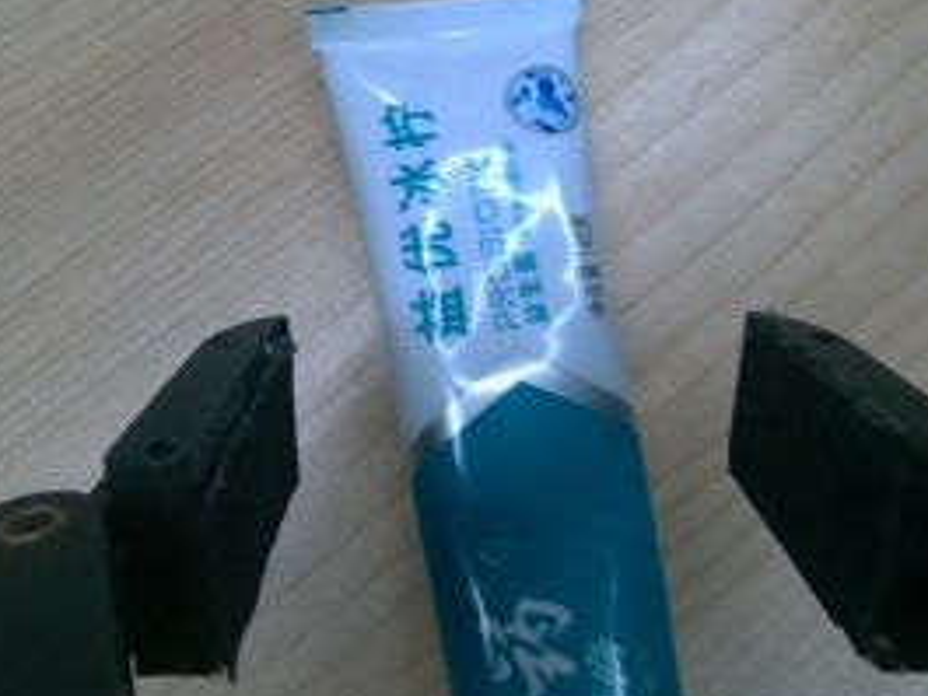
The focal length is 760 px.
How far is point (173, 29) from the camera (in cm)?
13.9
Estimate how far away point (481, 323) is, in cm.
11.4
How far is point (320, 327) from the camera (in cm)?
13.3
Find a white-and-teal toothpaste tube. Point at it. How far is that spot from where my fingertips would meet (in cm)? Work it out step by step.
Where the fingertips would meet: at (502, 375), depth ≈ 11.4 cm
White-and-teal toothpaste tube: at (502, 361), depth ≈ 11.3 cm
Forward = object depth - fingertip depth = 11.3 - 11.4 = -0.1 cm
Right of the fingertips ≈ 0.0 cm
Down from the fingertips ≈ -0.2 cm
Distance = sqrt(forward^2 + right^2 + down^2) = sqrt((-0.1)^2 + 0.0^2 + (-0.2)^2) = 0.2 cm
